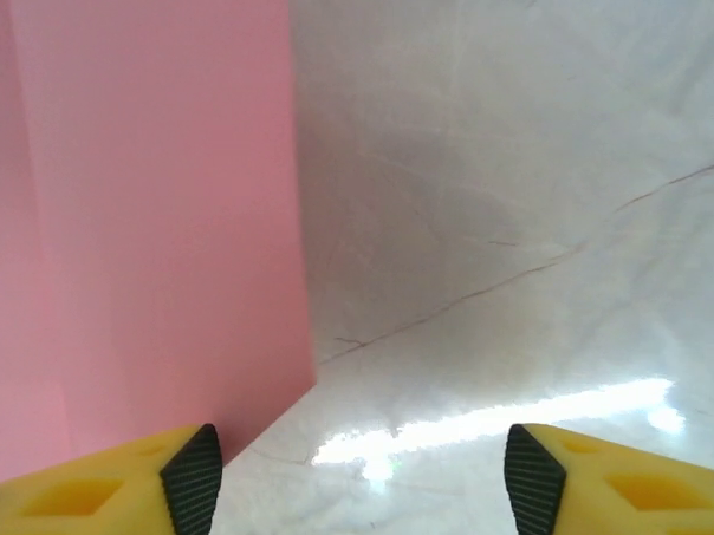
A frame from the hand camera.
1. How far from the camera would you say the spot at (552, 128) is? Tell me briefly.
The depth is 110 mm.
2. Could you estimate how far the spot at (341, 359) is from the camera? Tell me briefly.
I'd estimate 125 mm.
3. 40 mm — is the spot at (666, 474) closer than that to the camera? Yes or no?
No
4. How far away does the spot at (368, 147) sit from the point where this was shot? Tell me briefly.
Looks like 115 mm.
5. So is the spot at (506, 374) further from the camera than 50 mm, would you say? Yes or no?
Yes
